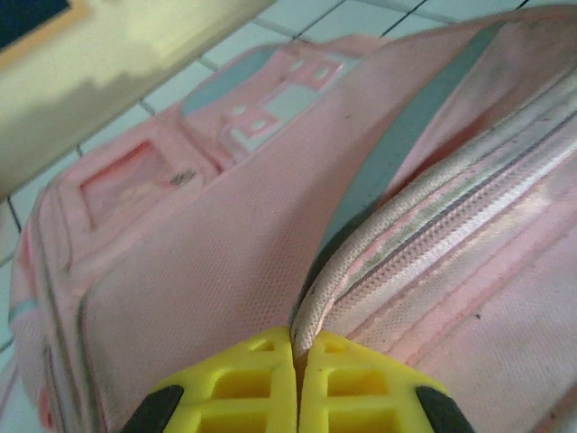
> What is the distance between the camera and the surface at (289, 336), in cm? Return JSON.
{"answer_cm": 8.5}
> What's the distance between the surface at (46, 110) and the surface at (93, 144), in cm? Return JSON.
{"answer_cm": 7.0}
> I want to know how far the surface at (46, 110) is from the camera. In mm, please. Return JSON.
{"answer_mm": 437}
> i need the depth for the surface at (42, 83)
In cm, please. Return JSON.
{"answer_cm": 42.2}
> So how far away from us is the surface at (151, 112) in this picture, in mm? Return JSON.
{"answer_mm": 448}
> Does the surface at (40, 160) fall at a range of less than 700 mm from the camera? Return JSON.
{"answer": true}
